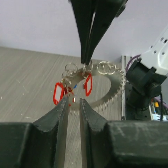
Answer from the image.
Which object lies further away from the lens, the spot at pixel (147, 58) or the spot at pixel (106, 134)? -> spot at pixel (147, 58)
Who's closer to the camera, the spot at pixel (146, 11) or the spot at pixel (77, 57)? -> spot at pixel (146, 11)
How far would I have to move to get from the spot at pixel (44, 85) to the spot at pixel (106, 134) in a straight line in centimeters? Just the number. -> 49.0
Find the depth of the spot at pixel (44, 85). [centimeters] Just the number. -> 50.2
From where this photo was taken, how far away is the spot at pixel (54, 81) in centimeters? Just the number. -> 52.1
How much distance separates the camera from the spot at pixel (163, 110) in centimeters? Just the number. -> 43.6
